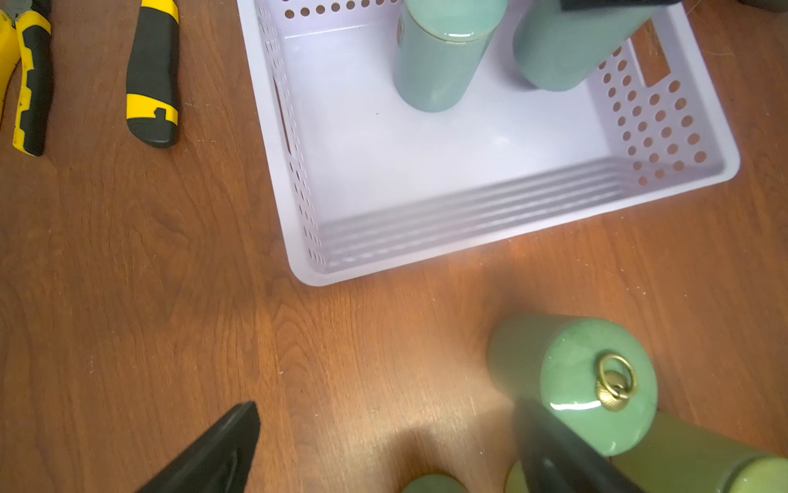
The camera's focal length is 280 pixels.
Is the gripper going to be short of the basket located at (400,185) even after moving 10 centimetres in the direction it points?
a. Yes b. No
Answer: a
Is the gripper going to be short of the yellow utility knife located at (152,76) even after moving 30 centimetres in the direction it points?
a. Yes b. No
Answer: b
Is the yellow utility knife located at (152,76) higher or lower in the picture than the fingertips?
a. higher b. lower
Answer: a
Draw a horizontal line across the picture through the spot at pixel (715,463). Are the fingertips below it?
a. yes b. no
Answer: b
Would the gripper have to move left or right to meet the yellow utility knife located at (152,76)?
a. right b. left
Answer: b
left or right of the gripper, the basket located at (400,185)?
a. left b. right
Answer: b
